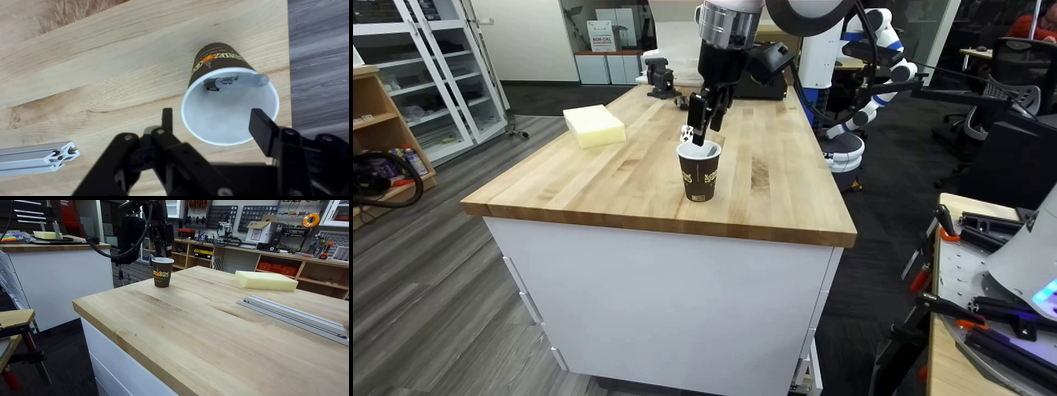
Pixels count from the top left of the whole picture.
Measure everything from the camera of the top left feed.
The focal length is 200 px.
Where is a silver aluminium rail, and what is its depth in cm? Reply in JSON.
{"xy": [35, 159], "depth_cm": 36.0}
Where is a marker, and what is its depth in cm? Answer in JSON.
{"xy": [237, 81], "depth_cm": 18.4}
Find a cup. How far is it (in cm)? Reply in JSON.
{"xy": [220, 58], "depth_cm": 19.6}
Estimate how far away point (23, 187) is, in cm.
49.4
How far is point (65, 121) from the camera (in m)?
0.352
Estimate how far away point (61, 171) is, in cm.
44.3
